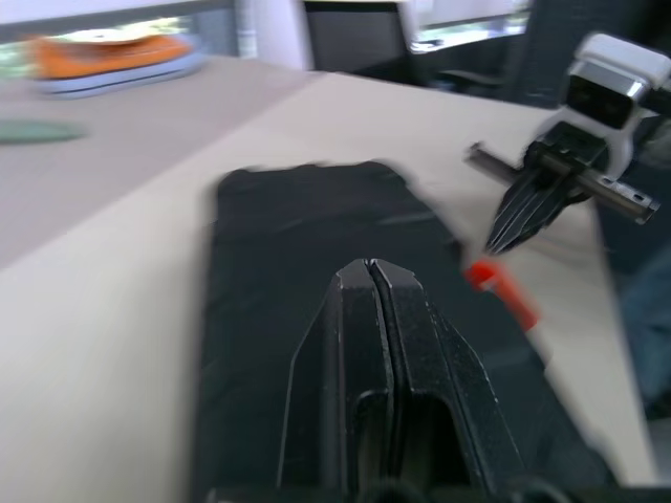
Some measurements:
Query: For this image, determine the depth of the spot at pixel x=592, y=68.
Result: 8.9 inches
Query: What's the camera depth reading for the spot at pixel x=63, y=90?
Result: 19.9 inches
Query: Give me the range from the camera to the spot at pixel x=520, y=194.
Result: 10.7 inches
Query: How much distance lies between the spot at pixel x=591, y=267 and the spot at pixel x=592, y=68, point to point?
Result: 5.3 inches
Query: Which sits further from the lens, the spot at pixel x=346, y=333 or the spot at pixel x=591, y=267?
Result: The spot at pixel x=591, y=267
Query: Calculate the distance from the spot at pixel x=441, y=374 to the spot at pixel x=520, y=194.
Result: 9.6 inches
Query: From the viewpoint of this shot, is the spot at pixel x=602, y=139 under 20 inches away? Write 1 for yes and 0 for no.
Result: 1
